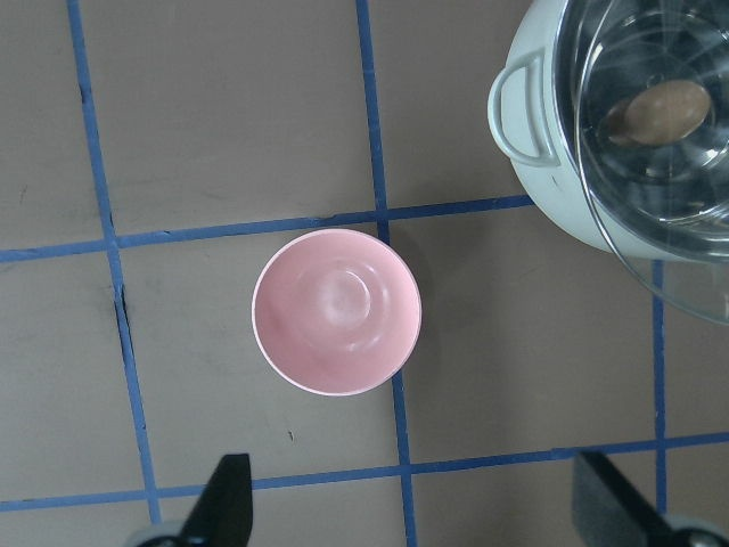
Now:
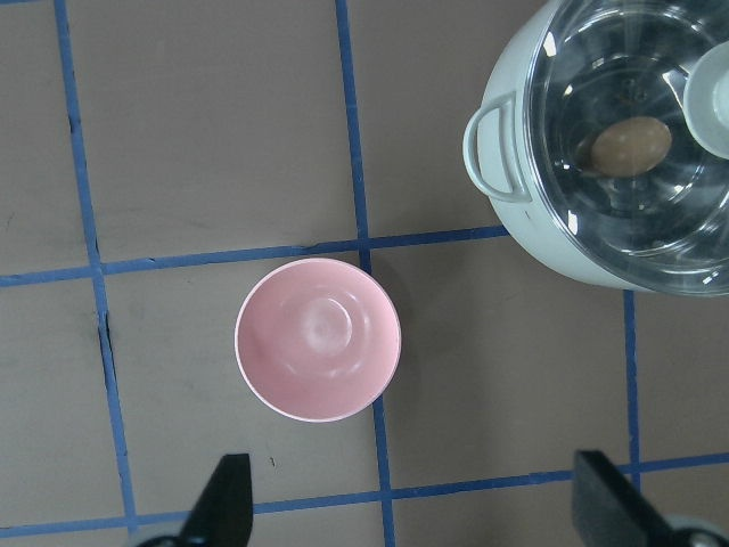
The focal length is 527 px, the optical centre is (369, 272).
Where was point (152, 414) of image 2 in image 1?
[170, 388]
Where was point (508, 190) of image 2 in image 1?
[535, 154]
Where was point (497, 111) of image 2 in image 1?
[523, 70]
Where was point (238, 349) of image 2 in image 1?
[255, 322]
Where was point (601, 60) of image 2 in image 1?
[634, 17]
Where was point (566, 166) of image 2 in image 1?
[596, 134]
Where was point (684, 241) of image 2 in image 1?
[721, 206]
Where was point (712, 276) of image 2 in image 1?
out of view
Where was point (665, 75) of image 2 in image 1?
[702, 34]
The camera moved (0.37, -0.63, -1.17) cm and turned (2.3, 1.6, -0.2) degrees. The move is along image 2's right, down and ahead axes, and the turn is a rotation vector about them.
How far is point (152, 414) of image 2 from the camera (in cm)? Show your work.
Match in image 1: (170, 388)
Lens distortion: small
With the camera's turn undone = (170, 388) rotated by (-2.3, -1.6, 0.2) degrees = (151, 411)
Parallax in y = 411 − 414 = -3 px, too small to triangulate
Depth ≈ 48.2 cm
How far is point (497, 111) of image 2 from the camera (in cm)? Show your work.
Match in image 1: (523, 70)
Lens distortion: small
With the camera's turn undone = (523, 70) rotated by (-2.3, -1.6, 0.2) degrees = (506, 96)
Parallax in y = 96 − 111 = -15 px
Pixels from centre = 96 − 272 = -176 px
Depth = (focal length × move down − pixels from centre × move ahead) / parallax = (527 × (-0.63) − (-176) × (-1.17)) / (-15) = (-332.01 − 205.92) / (-15) = -537.93 / (-15) = 35.9 cm
